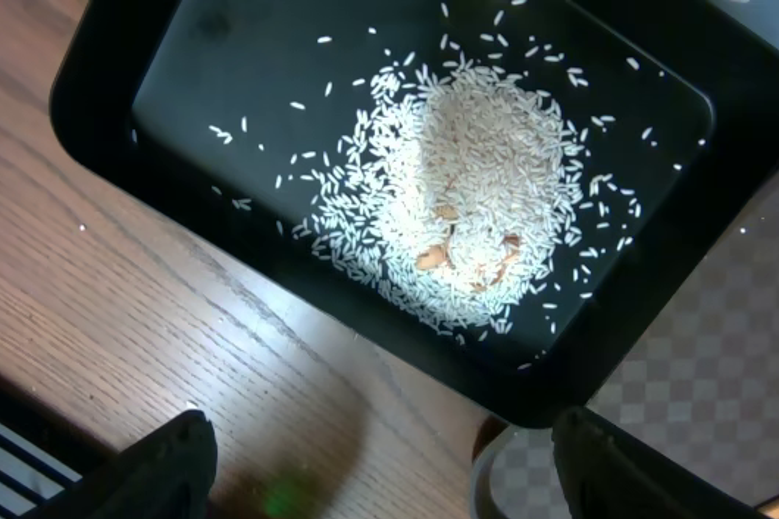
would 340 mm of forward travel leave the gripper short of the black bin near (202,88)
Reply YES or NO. NO
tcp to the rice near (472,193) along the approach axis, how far Approx. 15.6 cm
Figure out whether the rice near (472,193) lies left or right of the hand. Right
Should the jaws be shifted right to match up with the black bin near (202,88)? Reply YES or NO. NO
